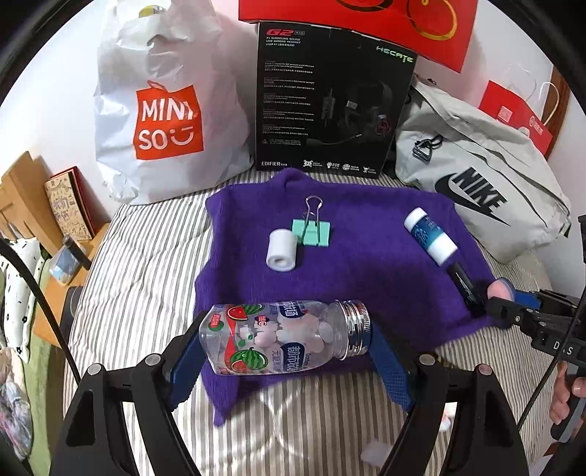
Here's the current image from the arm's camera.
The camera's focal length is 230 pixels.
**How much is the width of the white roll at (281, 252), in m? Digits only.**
0.027

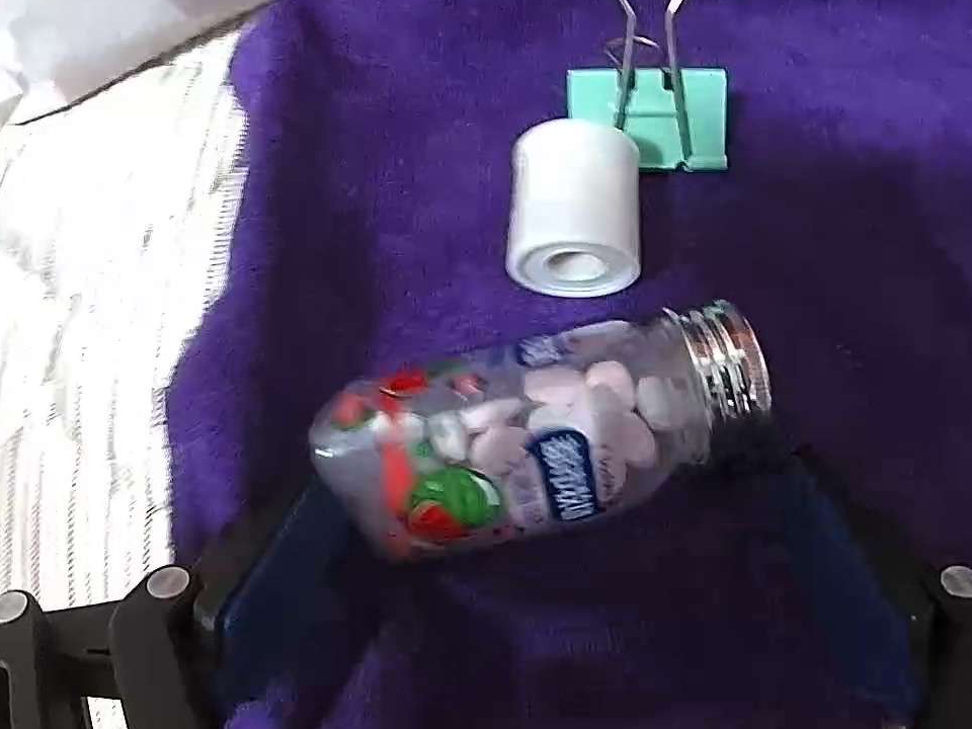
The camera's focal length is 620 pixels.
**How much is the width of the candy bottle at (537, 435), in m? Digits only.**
0.036

